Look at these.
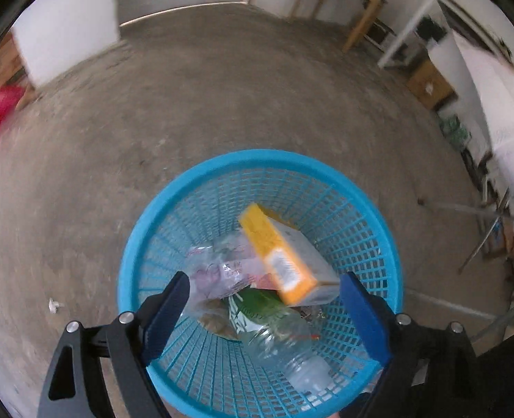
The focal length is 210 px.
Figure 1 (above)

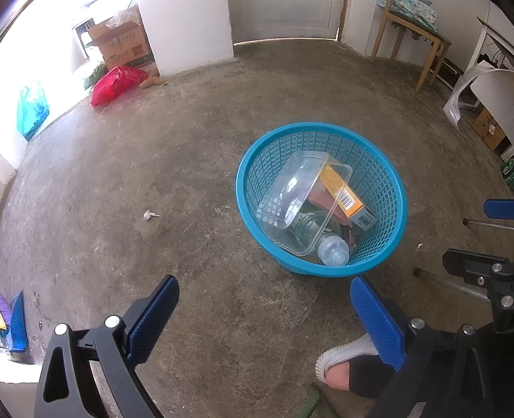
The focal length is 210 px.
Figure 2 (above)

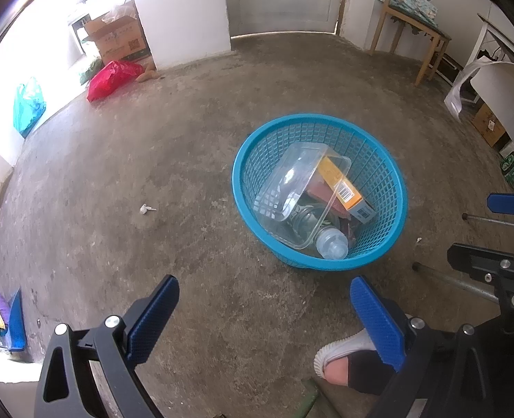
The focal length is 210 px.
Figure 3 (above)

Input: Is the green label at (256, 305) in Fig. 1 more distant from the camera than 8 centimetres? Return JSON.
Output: {"result": true}
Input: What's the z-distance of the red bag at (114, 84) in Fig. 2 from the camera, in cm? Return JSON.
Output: {"result_cm": 76.6}
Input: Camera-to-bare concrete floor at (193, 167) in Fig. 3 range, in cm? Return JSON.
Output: {"result_cm": 54.7}
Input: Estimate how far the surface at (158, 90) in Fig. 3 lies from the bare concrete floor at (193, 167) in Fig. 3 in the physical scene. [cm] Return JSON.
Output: {"result_cm": 52.7}
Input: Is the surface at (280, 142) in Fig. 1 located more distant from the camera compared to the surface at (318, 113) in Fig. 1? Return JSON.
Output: {"result": false}
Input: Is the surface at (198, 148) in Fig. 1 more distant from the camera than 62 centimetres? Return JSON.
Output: {"result": false}
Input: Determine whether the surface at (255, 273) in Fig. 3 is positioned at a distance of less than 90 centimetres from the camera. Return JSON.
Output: {"result": true}
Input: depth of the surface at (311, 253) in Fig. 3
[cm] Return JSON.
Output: {"result_cm": 27.8}
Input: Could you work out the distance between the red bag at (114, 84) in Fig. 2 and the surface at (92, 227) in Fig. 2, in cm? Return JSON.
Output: {"result_cm": 78.0}
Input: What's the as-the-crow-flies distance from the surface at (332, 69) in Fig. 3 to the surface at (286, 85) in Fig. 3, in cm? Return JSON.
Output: {"result_cm": 30.1}
